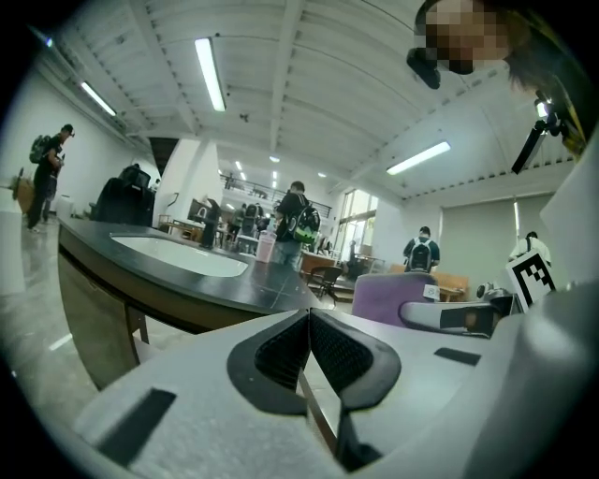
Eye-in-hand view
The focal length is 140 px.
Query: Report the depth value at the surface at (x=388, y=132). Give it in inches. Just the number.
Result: 69.5
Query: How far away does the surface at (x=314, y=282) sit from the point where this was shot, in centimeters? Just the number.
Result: 238.9
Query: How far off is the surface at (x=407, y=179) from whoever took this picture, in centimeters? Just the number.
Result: 277.7
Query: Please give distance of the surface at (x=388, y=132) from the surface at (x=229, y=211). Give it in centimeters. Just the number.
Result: 523.8
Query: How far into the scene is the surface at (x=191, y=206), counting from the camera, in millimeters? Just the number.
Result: 2687
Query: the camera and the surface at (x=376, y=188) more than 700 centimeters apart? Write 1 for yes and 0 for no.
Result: 0
